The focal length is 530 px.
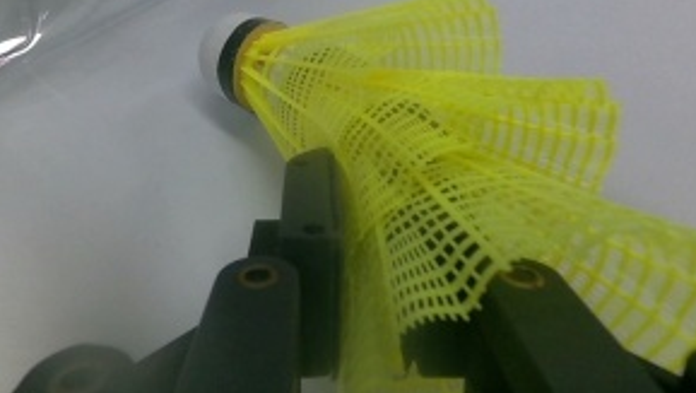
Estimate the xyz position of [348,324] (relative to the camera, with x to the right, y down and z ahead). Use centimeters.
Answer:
(0.0, 2.0, 8.3)

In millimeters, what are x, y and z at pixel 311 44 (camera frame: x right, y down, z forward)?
(-8, -35, 120)

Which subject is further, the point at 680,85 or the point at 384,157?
the point at 680,85

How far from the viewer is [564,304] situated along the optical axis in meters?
0.068

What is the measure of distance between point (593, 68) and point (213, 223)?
136mm

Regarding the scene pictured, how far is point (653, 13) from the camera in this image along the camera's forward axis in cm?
20.1

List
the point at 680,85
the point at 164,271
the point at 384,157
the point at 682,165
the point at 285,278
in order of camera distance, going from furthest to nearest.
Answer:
the point at 680,85, the point at 682,165, the point at 164,271, the point at 384,157, the point at 285,278

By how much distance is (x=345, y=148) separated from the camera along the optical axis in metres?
0.099

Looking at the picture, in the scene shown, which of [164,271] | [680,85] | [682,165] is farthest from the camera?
[680,85]

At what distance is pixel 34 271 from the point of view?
124 millimetres

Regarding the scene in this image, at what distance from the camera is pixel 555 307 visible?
6.7 cm

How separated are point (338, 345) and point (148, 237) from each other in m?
0.073

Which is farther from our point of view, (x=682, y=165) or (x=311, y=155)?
(x=682, y=165)

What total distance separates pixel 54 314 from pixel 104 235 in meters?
0.022

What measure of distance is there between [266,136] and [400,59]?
51 millimetres

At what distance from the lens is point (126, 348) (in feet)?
0.379

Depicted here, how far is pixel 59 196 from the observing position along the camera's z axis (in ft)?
0.447

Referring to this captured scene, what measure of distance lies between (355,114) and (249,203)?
0.050 metres

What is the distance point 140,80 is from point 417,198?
0.381 feet

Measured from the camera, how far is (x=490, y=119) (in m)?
0.111

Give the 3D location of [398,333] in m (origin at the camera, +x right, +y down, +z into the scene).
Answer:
(0.007, 0.020, 0.077)

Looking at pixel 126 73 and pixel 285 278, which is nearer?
pixel 285 278

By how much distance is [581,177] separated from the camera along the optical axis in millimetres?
136
